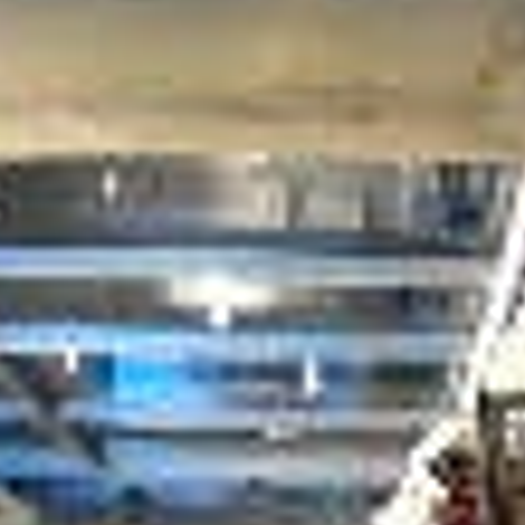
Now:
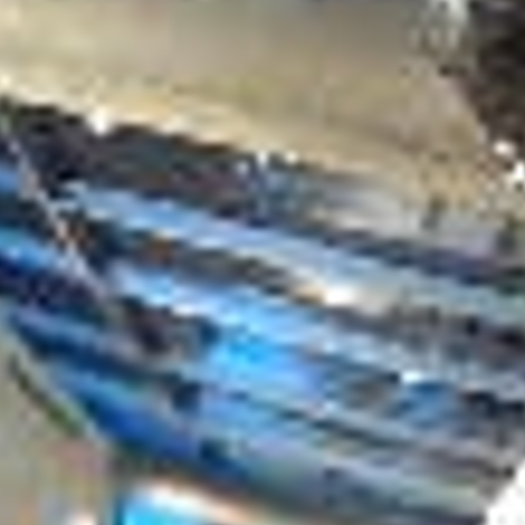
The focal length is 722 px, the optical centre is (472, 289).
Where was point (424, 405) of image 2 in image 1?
[333, 390]
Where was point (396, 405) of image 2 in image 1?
[305, 398]
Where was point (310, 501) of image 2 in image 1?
[244, 517]
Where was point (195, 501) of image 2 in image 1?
out of view
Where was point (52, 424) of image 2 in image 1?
out of view
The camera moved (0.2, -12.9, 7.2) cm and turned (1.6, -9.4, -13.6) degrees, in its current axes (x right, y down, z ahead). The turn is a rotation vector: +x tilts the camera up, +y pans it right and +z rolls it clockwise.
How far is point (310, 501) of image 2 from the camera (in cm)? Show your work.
Match in image 1: (244, 517)
Lens distortion: too large to triangulate
Depth ≈ 649.5 cm
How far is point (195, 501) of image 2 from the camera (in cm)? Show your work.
Match in image 1: out of view, so can't triangulate
Depth ≈ 634.3 cm
